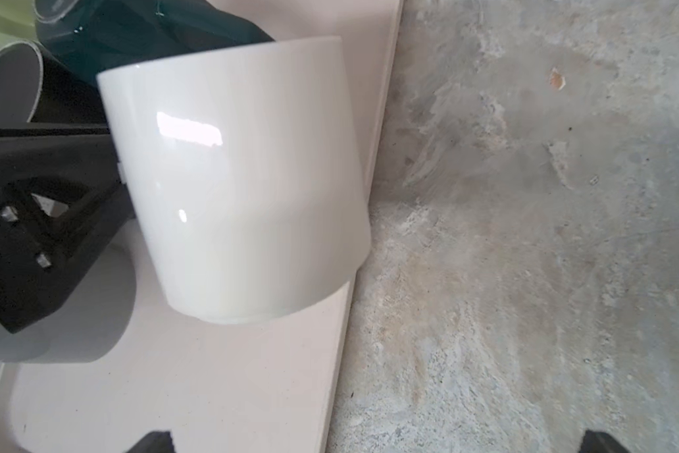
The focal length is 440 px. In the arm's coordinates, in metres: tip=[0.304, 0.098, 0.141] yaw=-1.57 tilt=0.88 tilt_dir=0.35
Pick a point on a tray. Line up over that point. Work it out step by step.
Tray: pixel (235, 386)
Where the gripper would land: (485, 406)
Offset right in the image ≈ -0.146 m
Offset up in the image ≈ 0.005 m
Image right, in the arm's axes = (cos(yaw), sin(yaw)) = (cos(-1.57), sin(-1.57)) = (0.001, -1.000)
Image up, in the arm's axes = (-sin(yaw), cos(yaw)) = (1.000, 0.001)
Move = offset right × image right + offset up × image up = -0.146 × (0.001, -1.000) + 0.005 × (1.000, 0.001) = (0.005, 0.146) m
Goal = tip + move = (0.304, 0.098) + (0.005, 0.146) = (0.309, 0.244) m
Length of the move = √(0.005² + 0.146²) = 0.146 m
Lined up to begin with (within 0.02 m)? 0.146 ≥ 0.02, so no
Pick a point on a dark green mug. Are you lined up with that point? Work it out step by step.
Dark green mug: pixel (121, 14)
Where the gripper would land: (485, 406)
Offset right in the image ≈ -0.154 m
Offset up in the image ≈ 0.175 m
Image right, in the arm's axes = (cos(yaw), sin(yaw)) = (cos(-1.57), sin(-1.57)) = (0.001, -1.000)
Image up, in the arm's axes = (-sin(yaw), cos(yaw)) = (1.000, 0.001)
Move = offset right × image right + offset up × image up = -0.154 × (0.001, -1.000) + 0.175 × (1.000, 0.001) = (0.175, 0.154) m
Goal = tip + move = (0.304, 0.098) + (0.175, 0.154) = (0.479, 0.252) m
Length of the move = √(0.175² + 0.154²) = 0.233 m
Lined up (within 0.02 m)? 0.233 ≥ 0.02, so no
